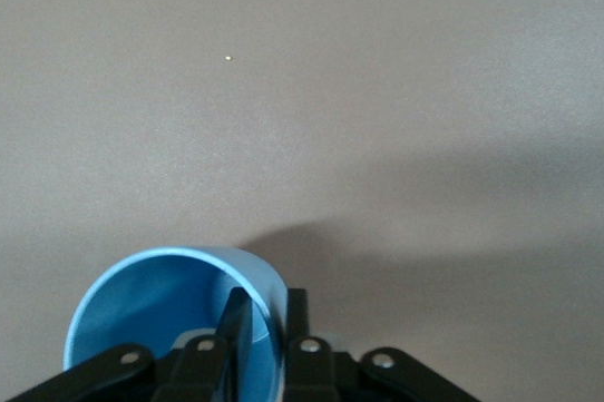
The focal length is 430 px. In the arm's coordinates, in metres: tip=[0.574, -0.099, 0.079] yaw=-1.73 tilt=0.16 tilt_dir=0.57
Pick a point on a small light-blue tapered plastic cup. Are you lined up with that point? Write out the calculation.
Small light-blue tapered plastic cup: pixel (164, 292)
Going straight down, the gripper lands at: (294, 280)
Offset right in the image ≈ -0.052 m
Offset up in the image ≈ 0.009 m (as if seen from straight overhead; perspective puts the point's pixel below the landing spot)
Image right, in the arm's axes = (cos(yaw), sin(yaw)) = (cos(-1.73), sin(-1.73)) = (-0.159, -0.987)
Image up, in the arm's axes = (-sin(yaw), cos(yaw)) = (0.987, -0.159)
Move = offset right × image right + offset up × image up = -0.052 × (-0.159, -0.987) + 0.009 × (0.987, -0.159) = (0.017, 0.050) m
New position = tip + move = (0.574, -0.099) + (0.017, 0.050) = (0.591, -0.049) m
Distance to move = √(0.017² + 0.050²) = 0.053 m
Lined up (within 0.02 m)? 0.053 ≥ 0.02, so no
